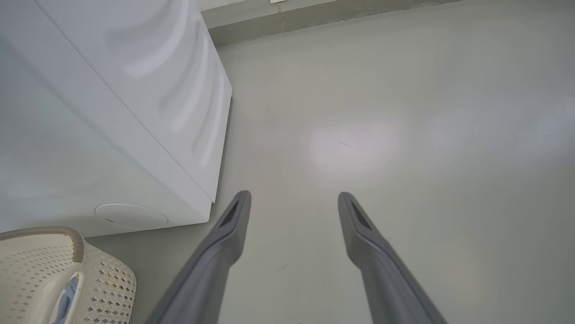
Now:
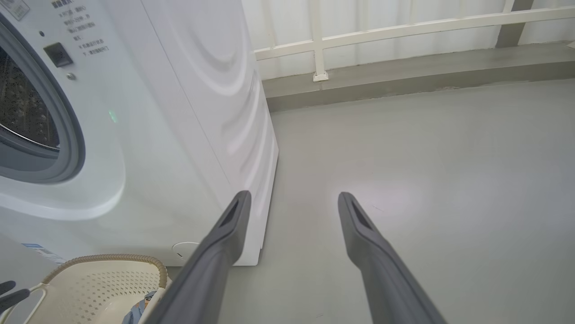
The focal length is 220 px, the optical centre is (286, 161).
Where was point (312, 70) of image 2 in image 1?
out of view
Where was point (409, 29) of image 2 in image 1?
out of view
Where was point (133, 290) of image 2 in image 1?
[69, 266]
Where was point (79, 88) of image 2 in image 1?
out of view
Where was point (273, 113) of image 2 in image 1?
[223, 49]
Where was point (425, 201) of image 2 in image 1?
[399, 131]
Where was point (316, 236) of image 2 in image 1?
[277, 182]
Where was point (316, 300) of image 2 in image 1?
[277, 253]
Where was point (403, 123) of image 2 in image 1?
[375, 47]
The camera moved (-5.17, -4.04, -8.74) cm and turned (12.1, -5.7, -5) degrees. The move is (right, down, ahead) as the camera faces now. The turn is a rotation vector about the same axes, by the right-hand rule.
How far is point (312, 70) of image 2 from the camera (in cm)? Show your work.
In image 1: out of view, so can't triangulate
Depth by eye ≈ 103.3 cm
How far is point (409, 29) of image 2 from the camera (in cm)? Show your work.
In image 1: out of view, so can't triangulate
Depth by eye ≈ 81.9 cm
